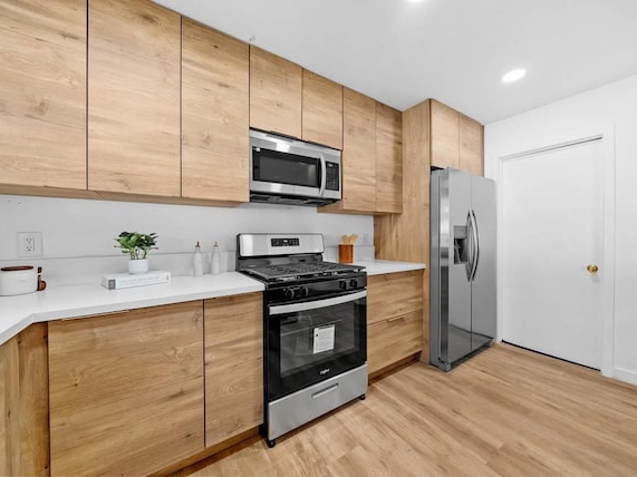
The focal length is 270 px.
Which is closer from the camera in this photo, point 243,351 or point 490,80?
point 243,351

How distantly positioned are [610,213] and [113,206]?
12.1ft

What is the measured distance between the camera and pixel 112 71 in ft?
4.43

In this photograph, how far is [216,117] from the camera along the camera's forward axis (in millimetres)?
1633

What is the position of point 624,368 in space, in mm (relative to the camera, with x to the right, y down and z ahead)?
(2451, 1040, 2068)

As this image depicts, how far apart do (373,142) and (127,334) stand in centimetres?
221

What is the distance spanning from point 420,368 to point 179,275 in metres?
2.12

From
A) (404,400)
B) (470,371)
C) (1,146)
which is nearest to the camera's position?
(1,146)

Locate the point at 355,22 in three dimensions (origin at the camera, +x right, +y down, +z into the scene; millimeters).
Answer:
(220, -1257, 1562)

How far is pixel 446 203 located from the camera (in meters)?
2.29

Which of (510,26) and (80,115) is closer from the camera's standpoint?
(80,115)

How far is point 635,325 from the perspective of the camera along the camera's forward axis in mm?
2022

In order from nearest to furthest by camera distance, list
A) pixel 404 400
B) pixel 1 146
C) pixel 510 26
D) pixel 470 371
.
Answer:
pixel 1 146, pixel 510 26, pixel 404 400, pixel 470 371

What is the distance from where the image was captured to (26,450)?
39.6 inches

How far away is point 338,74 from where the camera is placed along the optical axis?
2065 mm

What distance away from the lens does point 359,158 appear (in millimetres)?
2315

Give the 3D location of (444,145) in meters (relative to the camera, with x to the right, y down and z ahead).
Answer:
(1.19, -0.87, 2.49)

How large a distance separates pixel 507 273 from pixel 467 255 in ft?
2.53

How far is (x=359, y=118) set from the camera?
232cm

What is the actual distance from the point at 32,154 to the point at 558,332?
394cm

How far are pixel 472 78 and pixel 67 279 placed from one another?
306cm

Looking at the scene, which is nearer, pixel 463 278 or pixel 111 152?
pixel 111 152

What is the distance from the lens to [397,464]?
1379 mm
